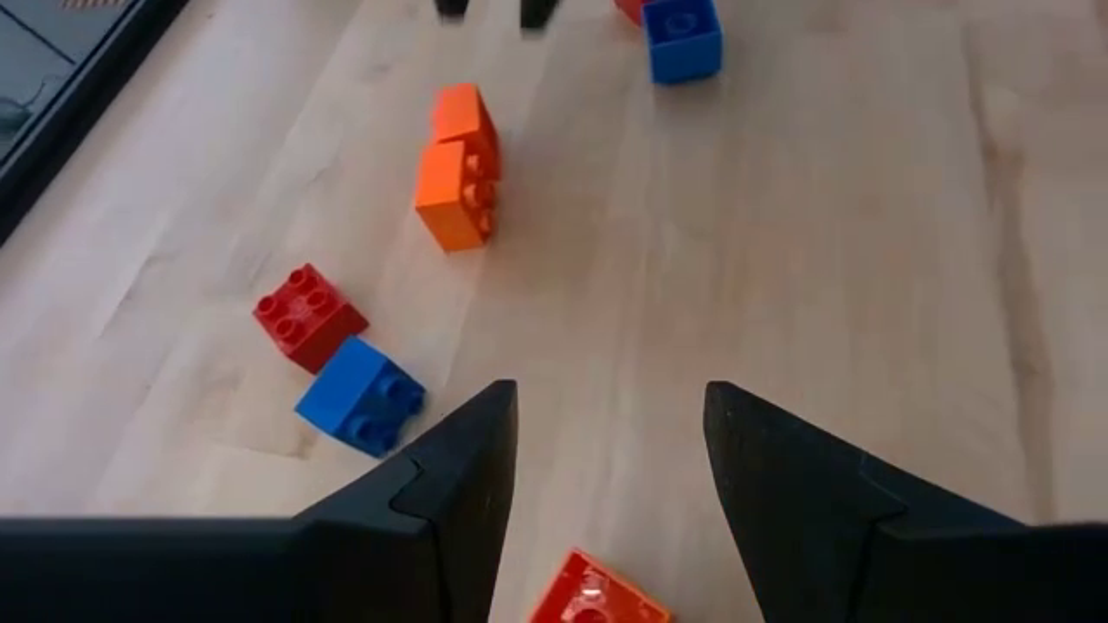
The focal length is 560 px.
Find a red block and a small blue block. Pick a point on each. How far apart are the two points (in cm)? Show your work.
Red block: pixel (309, 319), depth ≈ 22.1 cm
Small blue block: pixel (364, 397), depth ≈ 18.5 cm
Gap in the image plane ≈ 4.3 cm
Depth gap = 22.1 − 18.5 = 3.6 cm
Total distance = √(gap in the image plane² + depth gap²) = √(4.3² + 3.6²) = 5.6 cm
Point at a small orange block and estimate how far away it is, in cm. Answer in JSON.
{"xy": [591, 596], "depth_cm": 15.0}
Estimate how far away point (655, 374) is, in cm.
19.7
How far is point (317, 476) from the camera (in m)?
0.21
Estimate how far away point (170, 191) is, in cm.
30.9
